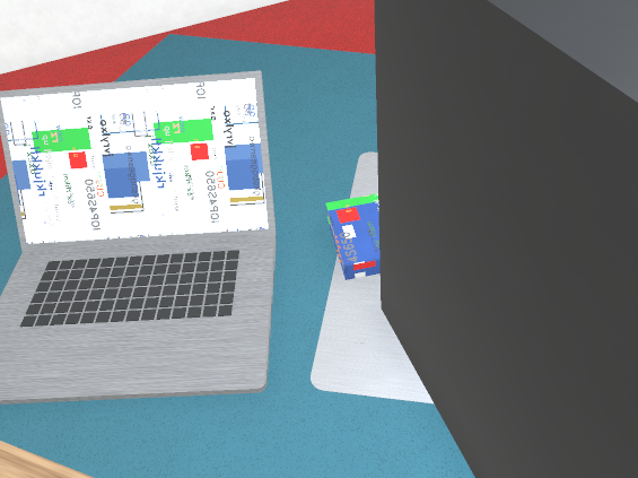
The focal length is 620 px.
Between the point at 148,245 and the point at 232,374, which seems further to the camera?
the point at 148,245

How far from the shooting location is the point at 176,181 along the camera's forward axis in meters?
0.834

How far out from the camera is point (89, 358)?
724 millimetres

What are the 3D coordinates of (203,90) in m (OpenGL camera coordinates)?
(-0.150, 0.193, -0.801)

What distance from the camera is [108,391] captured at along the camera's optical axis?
690mm

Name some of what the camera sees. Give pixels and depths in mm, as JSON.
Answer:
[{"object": "laptop", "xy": [132, 244], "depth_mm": 859}]

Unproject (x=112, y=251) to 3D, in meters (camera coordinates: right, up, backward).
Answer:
(-0.283, -0.017, -0.852)

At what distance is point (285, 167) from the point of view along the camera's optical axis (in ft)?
3.208

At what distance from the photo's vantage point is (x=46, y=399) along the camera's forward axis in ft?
2.276

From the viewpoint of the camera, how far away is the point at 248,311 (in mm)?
756

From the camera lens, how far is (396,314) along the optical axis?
69.9cm

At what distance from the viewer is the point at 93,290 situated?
2.625 feet

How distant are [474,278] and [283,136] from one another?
634mm

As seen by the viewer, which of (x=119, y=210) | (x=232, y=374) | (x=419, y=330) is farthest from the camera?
(x=119, y=210)

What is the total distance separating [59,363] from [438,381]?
0.430 meters

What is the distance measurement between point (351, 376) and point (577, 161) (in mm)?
440

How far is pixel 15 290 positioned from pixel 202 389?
0.315 meters

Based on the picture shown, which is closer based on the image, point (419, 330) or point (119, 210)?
point (419, 330)
